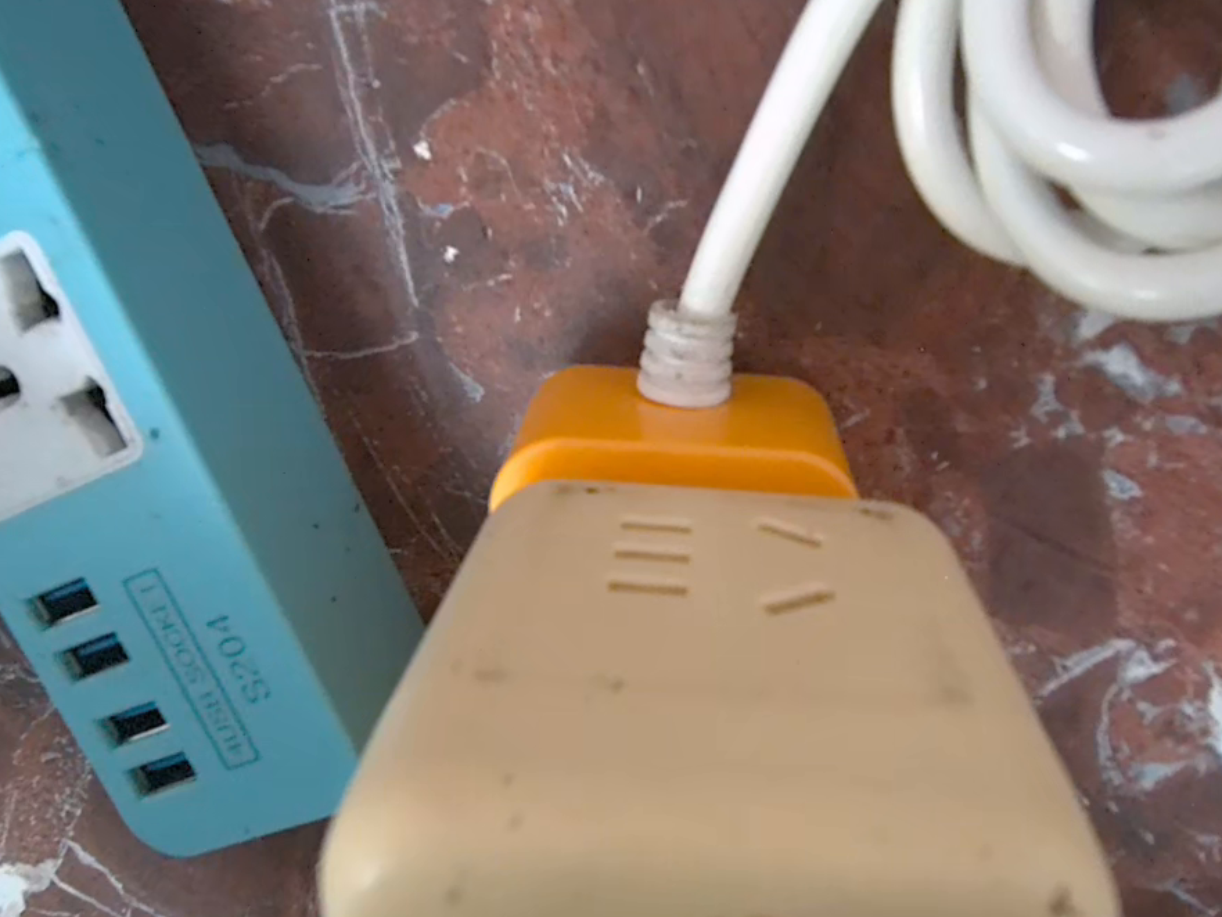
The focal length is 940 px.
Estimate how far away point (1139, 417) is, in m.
0.143
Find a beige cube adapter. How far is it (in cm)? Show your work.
Pixel: (721, 902)
Opposite edges: (322, 876), (1109, 876)
Apparent size = 1109 - 322 = 787 px
Real size ≈ 5.2 cm
Distance from the camera = focal length × real size / apparent size = 940 × 5.2 / 787 = 6.2 cm
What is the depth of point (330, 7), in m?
0.145
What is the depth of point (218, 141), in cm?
15.5
